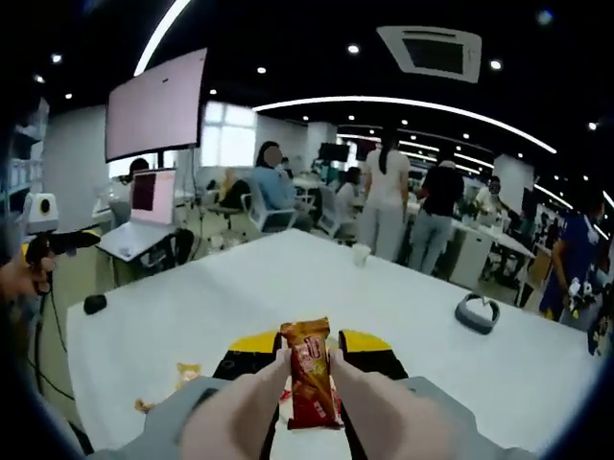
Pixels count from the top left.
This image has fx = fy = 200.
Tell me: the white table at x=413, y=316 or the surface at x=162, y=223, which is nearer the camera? the white table at x=413, y=316
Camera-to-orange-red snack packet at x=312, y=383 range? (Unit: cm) 9.4 centimeters
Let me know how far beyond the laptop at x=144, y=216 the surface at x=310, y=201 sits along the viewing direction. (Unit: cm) 226.5 centimeters
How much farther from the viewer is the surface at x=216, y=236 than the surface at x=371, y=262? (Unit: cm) 178.7 centimeters
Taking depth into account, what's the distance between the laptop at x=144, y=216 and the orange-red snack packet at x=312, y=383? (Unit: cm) 92.9 centimeters
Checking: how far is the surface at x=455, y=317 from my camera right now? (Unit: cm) 51.7 centimeters
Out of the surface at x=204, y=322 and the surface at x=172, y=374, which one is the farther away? the surface at x=204, y=322
